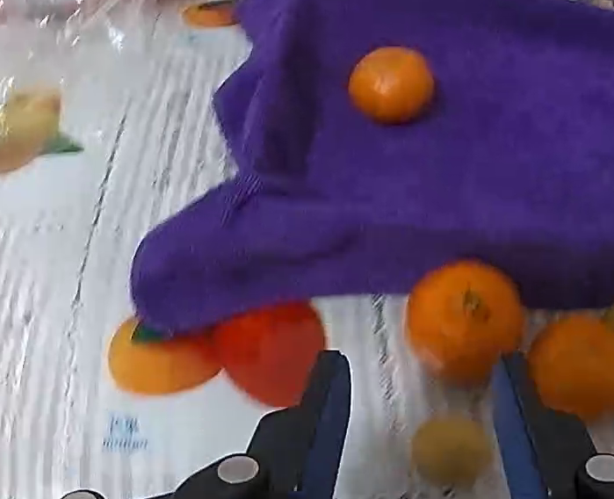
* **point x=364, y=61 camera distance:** 259 mm.
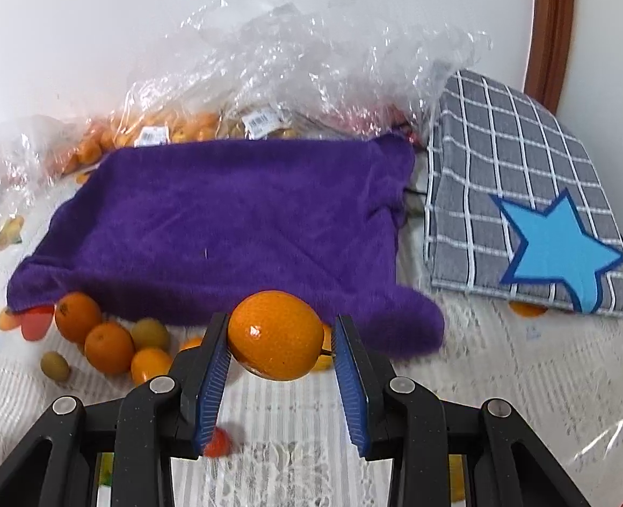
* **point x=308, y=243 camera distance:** 291 mm.
